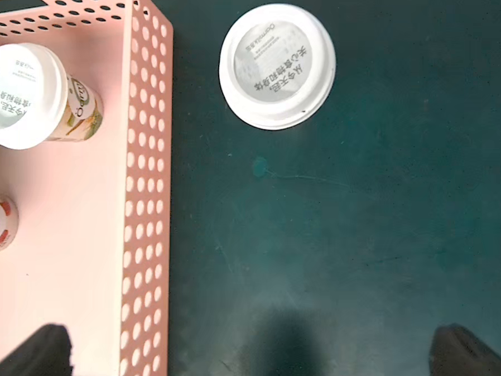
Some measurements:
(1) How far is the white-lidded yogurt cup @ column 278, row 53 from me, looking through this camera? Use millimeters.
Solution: 232 mm.
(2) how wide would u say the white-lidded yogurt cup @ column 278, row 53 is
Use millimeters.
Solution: 70 mm.
